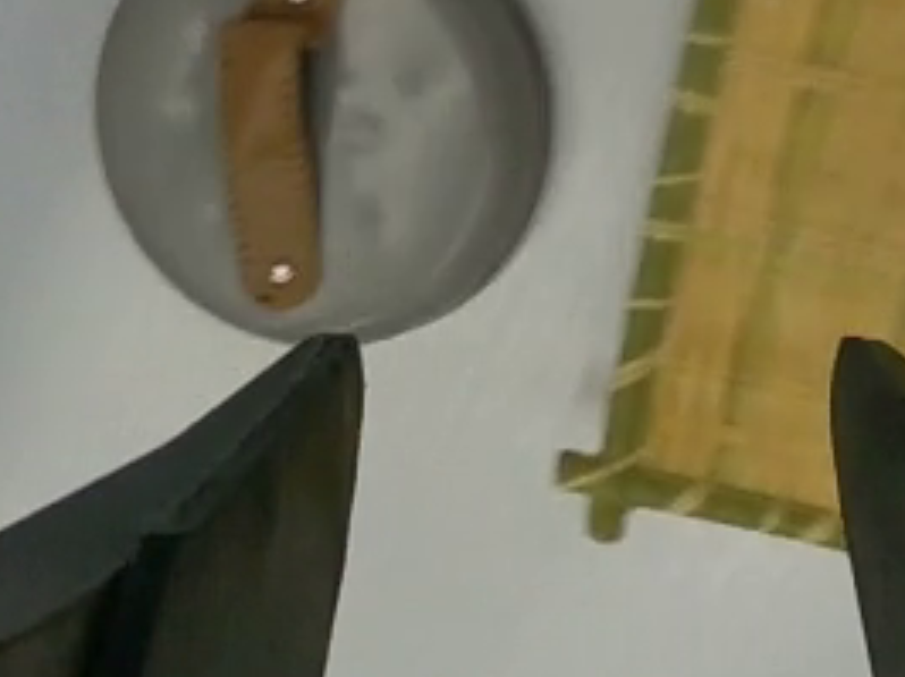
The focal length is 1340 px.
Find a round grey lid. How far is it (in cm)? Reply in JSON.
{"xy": [426, 90], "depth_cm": 29.4}
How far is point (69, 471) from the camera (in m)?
0.36
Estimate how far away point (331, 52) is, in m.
0.29
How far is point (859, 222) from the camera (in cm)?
30.0
